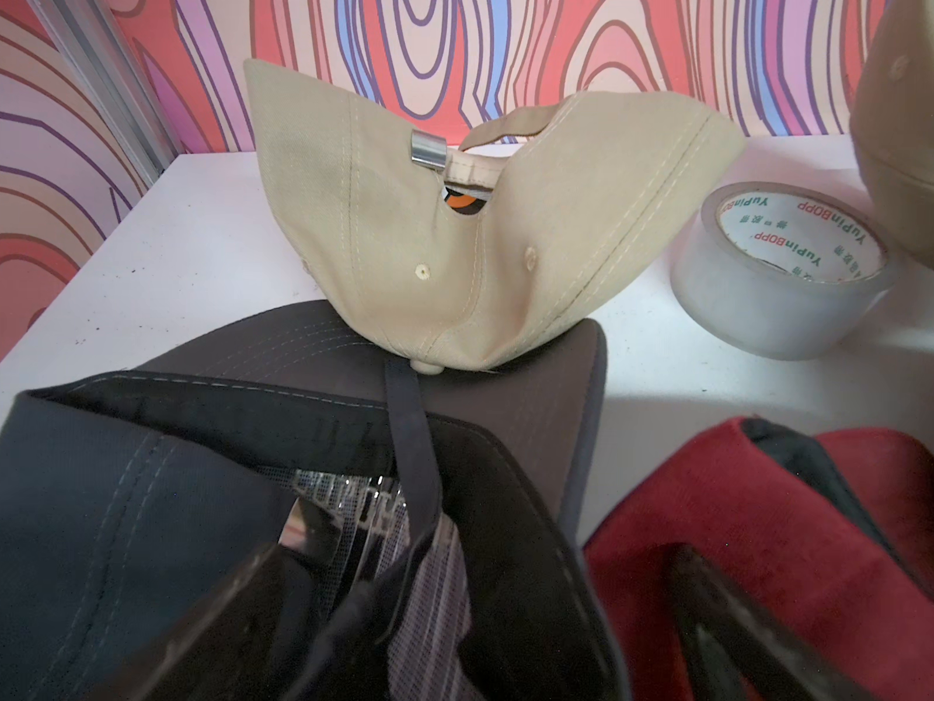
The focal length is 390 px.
Q: lateral offset of the dark cap near (89,515) from the end effector's fingertips. Say it as you would aloud.
four inches to the left
What distance lies between the tan cap near (454,243) and the tips of the gripper? Say it as you would aloud.
six inches
